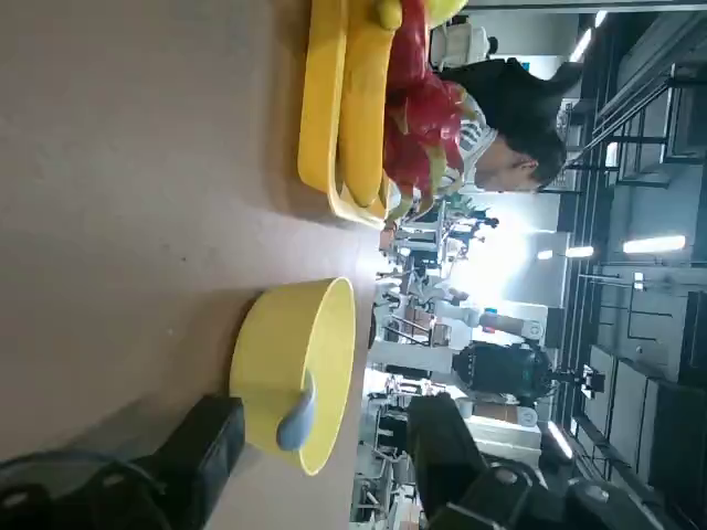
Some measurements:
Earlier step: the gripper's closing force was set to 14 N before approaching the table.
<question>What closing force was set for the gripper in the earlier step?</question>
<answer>14 N</answer>
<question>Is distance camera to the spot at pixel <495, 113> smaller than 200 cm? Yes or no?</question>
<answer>yes</answer>
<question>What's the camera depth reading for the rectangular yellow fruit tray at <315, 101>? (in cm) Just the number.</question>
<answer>28.4</answer>
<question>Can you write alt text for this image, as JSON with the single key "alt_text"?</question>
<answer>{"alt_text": "Sideways view of black gripper jaws near a yellow container on a table, with a tray of fruit and a busy workshop behind"}</answer>
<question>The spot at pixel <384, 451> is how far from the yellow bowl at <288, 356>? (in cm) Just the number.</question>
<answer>573.5</answer>
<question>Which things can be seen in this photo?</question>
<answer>A yellow container with a grey object in it, a yellow tray of fruit, a tabletop, black gripper parts, a person, robotic equipment and ceiling lights.</answer>
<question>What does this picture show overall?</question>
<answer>A sideways view of a tabletop holding a yellow container and a tray of fruit, with black gripper jaws nearby and a person and machinery in a bright workshop behind.</answer>
